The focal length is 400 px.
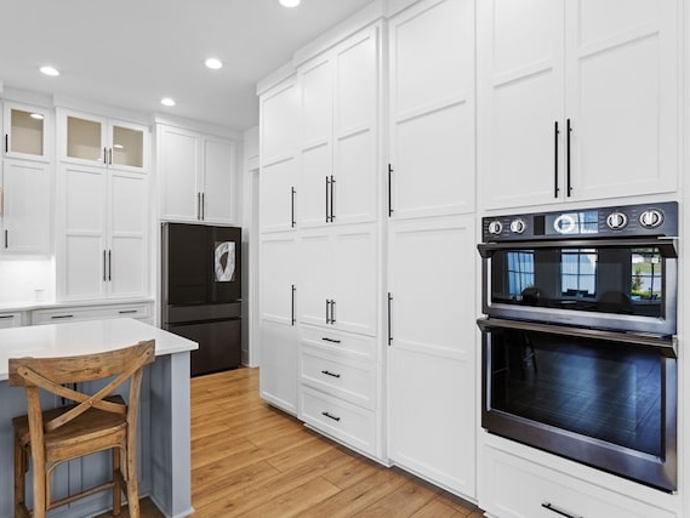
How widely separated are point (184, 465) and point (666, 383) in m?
2.15

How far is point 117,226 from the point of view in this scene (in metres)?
4.39

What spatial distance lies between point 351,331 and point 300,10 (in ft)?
7.10

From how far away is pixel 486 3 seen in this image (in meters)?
2.04

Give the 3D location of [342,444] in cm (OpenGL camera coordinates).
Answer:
(-2, -131, -285)

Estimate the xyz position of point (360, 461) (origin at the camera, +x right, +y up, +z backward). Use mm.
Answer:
(101, -1323, -2642)

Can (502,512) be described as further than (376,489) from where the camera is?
No

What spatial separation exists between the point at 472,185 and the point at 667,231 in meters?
0.84

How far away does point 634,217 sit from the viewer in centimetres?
157

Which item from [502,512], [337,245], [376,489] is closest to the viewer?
[502,512]

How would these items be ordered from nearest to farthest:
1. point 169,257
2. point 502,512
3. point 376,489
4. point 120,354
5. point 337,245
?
point 120,354 < point 502,512 < point 376,489 < point 337,245 < point 169,257

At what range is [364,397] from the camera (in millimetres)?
2640

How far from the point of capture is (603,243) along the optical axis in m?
1.62

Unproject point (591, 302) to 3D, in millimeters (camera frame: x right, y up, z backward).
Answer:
(1008, -179, -1681)

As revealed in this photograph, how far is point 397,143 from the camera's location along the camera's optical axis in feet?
8.12

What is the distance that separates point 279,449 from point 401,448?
90 cm

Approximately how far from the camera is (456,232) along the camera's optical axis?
218 cm

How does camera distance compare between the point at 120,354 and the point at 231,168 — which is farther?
the point at 231,168

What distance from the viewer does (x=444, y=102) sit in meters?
2.22

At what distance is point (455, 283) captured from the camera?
85.5 inches

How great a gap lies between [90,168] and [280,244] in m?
2.45

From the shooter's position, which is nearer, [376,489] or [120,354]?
[120,354]

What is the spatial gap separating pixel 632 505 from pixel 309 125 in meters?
2.84
